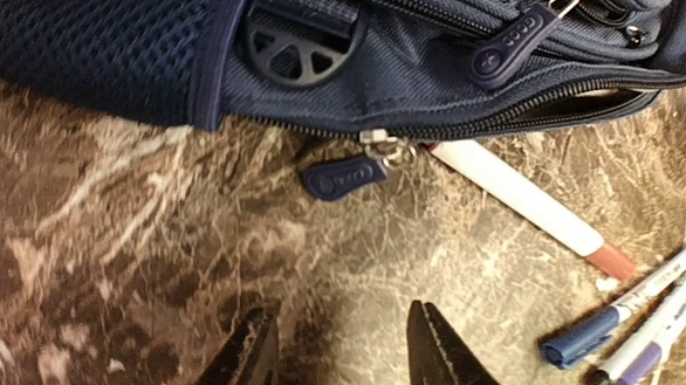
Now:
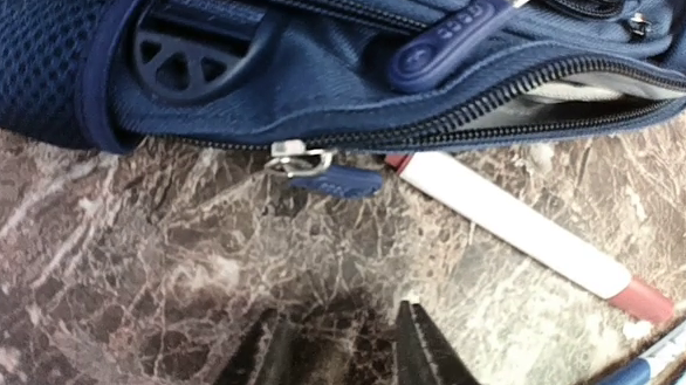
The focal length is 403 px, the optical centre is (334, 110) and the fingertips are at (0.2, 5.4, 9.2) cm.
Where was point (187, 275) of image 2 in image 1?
[260, 239]
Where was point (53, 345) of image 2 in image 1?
[126, 316]
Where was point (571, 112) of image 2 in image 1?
[568, 106]
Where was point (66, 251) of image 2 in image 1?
[137, 224]
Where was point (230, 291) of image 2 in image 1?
[298, 251]
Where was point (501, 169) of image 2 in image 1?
[505, 149]
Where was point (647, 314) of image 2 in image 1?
[615, 271]
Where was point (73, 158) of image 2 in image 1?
[138, 135]
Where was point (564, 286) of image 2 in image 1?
[552, 244]
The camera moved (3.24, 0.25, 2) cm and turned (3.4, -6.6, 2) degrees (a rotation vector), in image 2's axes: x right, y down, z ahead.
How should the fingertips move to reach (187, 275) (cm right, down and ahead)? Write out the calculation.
In image 1: (260, 239)
Lens distortion: too large to triangulate
Estimated depth ≈ 9.9 cm
Right of the camera ≈ -4.0 cm
Down from the camera ≈ 4.5 cm
Offset = (right, down, depth) − fingertips = (-4.0, 4.5, 9.9) − (0.2, 5.4, 9.2) = (-4.2, -0.9, 0.7) cm
Between the fingers? maybe
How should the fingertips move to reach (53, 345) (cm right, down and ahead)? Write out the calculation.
In image 1: (126, 316)
Lens distortion: too large to triangulate
Estimated depth ≈ 8.3 cm
Right of the camera ≈ -8.2 cm
Down from the camera ≈ 6.9 cm
Offset = (right, down, depth) − fingertips = (-8.2, 6.9, 8.3) − (0.2, 5.4, 9.2) = (-8.4, 1.5, -0.9) cm
Between the fingers? no
